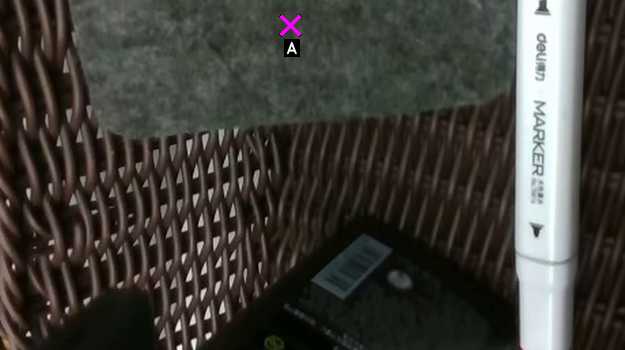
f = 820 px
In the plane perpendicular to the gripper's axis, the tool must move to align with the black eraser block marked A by 0.026 m to the left and 0.015 m up.
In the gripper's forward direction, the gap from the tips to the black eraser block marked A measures 0.098 m.
